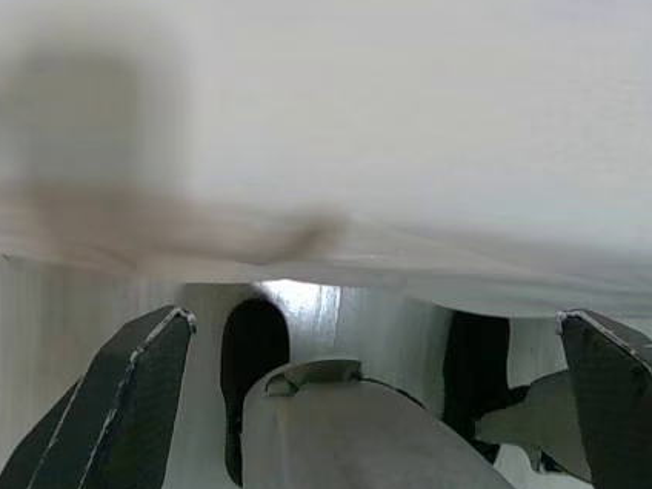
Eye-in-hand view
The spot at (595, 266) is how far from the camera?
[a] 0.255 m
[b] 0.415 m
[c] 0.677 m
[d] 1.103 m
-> [a]
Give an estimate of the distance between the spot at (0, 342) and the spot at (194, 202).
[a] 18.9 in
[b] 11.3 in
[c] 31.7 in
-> [a]
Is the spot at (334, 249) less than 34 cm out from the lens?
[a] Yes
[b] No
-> [a]
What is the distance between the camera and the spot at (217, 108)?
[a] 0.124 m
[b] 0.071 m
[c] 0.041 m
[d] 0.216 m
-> [d]
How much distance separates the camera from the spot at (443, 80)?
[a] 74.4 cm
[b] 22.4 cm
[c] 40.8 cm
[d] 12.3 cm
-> [b]
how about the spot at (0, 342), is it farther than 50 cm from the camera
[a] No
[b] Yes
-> [b]
